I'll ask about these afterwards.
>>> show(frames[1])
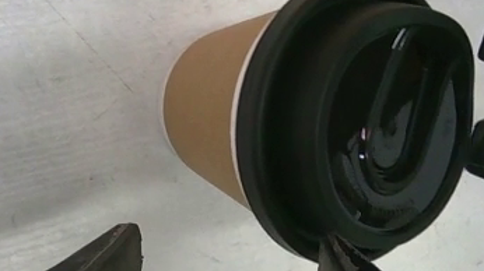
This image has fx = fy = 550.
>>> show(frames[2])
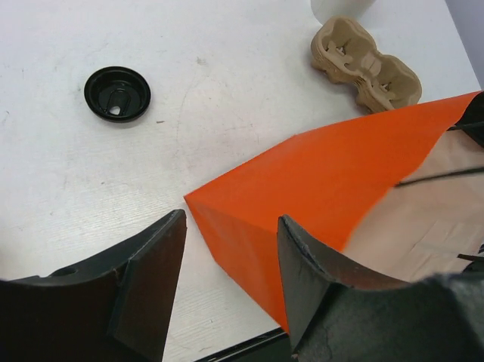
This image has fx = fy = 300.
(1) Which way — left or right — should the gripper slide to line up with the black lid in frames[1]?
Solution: right
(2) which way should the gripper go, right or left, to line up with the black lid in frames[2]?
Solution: left
